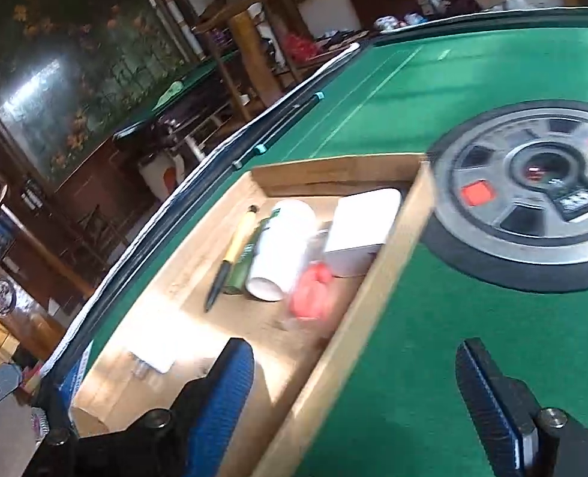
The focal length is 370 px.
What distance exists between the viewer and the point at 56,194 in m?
2.44

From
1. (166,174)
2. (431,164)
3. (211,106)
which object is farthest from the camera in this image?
(166,174)

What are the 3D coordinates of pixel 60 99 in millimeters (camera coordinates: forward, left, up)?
(2441, 1969, 1121)

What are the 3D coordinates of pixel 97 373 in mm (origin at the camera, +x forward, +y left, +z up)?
(286, 183, -118)

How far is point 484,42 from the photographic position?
46.1 centimetres

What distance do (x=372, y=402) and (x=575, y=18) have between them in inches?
24.88

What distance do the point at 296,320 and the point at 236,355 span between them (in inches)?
5.55

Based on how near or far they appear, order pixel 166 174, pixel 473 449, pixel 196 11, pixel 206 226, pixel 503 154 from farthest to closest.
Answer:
pixel 196 11 > pixel 166 174 > pixel 206 226 > pixel 503 154 > pixel 473 449

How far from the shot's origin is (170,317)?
0.32m

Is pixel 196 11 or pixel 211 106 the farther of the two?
pixel 196 11

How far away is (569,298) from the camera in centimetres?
15.8

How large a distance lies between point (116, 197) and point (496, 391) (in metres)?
3.11

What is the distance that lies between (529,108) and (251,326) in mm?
322

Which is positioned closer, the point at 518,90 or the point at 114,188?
the point at 518,90

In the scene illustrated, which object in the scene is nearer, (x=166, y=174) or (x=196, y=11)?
(x=166, y=174)

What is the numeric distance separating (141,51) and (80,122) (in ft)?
2.78

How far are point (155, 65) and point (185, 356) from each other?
339.0cm

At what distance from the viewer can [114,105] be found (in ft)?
9.11

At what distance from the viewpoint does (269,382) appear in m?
0.22

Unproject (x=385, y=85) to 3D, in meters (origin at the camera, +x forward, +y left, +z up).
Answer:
(0.485, -0.124, 0.221)

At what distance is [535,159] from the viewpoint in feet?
0.79

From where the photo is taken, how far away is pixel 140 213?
2.92 meters

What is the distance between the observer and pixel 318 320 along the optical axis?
0.24m
